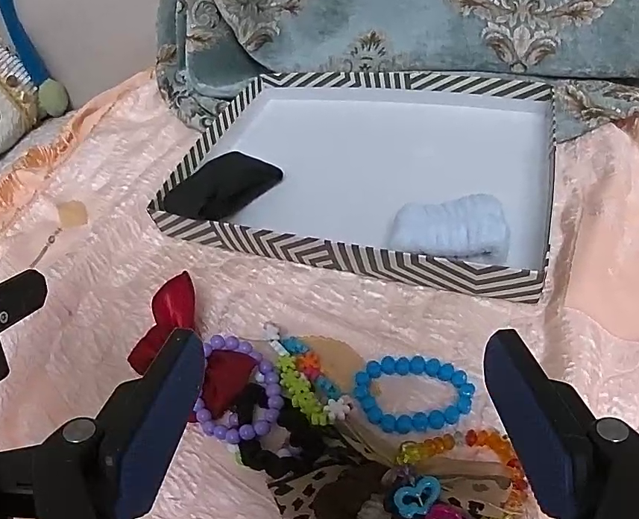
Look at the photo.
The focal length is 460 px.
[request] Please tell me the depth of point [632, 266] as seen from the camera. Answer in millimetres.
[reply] ~278 millimetres
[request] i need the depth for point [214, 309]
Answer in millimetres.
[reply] ~341 millimetres
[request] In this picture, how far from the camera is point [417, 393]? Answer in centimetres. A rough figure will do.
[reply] ~26 centimetres
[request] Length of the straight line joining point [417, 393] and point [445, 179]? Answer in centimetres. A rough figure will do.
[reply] ~19 centimetres
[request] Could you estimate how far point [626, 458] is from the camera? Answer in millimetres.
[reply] ~62 millimetres
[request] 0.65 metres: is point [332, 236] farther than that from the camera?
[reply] No
